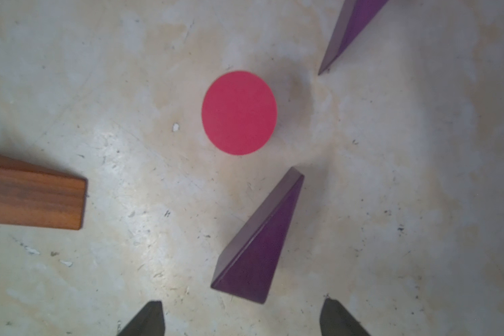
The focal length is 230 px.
### Which is nearer to bumping into the bottom border of the picture: the brown wedge seen at (x=6, y=190) or the pink cylinder seen at (x=239, y=112)?
the brown wedge

### From the camera's view, the space between the purple wedge seen at (x=259, y=238) and the brown wedge seen at (x=6, y=190) lies on which side of the brown wedge seen at (x=6, y=190), right or left?
right

### Using only one horizontal arrow key, which one, left or right, walks a crosshair from the pink cylinder seen at (x=239, y=112) onto the brown wedge seen at (x=6, y=190)?
left

